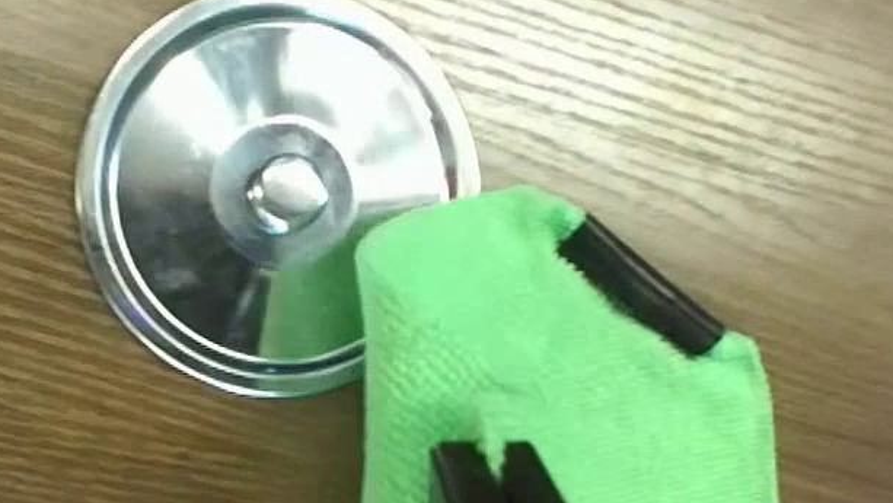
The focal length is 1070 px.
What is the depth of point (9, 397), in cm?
27.3
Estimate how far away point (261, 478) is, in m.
0.286
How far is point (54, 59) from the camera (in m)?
0.266
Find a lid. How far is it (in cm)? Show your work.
Position in the image: (172, 210)
Edges: (153, 351), (371, 10)
Apparent size = √((371 - 153)² + (351 - 10)²) = 405 px
Physical size ≈ 10.3 cm
Depth = focal length · physical size / apparent size = 1070 · 10.3 / 405 = 27.2 cm
